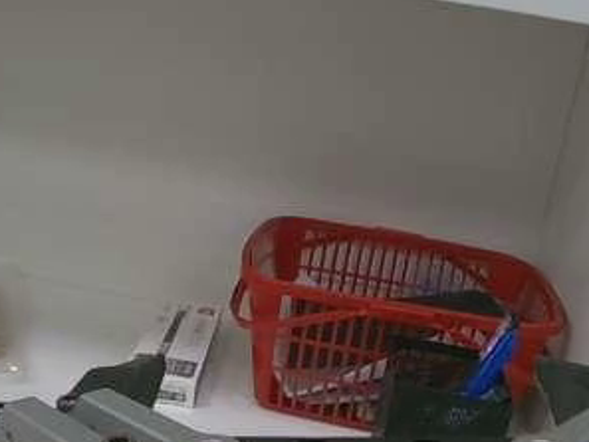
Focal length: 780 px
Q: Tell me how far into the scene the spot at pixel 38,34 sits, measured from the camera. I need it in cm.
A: 72.1 cm
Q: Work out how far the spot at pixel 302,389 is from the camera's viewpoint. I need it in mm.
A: 602 mm
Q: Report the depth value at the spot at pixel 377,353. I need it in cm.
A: 57.9 cm
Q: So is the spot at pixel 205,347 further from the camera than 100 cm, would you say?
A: No
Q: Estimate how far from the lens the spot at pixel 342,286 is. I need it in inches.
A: 28.8 in
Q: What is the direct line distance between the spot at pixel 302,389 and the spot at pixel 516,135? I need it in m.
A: 0.298 m
